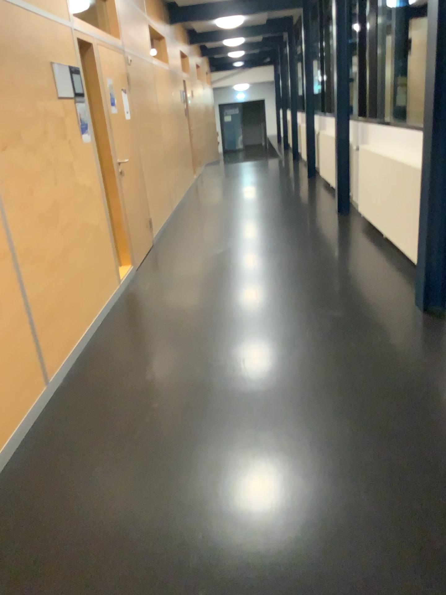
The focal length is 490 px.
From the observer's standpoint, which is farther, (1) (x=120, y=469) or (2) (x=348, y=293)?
(2) (x=348, y=293)

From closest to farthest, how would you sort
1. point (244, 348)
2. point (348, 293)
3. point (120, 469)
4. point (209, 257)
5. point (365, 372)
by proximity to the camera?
point (120, 469), point (365, 372), point (244, 348), point (348, 293), point (209, 257)

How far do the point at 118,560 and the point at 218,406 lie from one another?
947 millimetres

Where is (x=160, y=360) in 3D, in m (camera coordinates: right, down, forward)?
(-0.38, 0.43, 3.02)

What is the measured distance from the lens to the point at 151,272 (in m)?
4.71

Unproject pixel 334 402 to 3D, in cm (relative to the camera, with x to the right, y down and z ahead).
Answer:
(56, 55, 243)

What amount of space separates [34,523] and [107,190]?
280 centimetres

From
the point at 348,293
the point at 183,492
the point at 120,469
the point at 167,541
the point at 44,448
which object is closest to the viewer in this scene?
the point at 167,541

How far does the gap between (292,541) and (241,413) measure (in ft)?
2.60

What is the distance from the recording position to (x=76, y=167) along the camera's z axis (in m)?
3.41

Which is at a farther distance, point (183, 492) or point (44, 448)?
point (44, 448)

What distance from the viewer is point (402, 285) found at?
3.75m

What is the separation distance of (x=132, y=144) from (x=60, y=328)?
263 cm

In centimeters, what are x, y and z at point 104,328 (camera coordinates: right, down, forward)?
(-86, 27, 362)

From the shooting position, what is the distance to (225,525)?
1.77m

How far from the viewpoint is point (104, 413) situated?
2.53m

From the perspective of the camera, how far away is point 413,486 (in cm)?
187

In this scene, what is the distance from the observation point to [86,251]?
350 centimetres

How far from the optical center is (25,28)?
280cm

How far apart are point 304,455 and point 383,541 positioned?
1.65 feet

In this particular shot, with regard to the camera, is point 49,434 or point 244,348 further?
point 244,348

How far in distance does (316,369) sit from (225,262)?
2164mm

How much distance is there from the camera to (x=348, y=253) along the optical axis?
15.2 feet
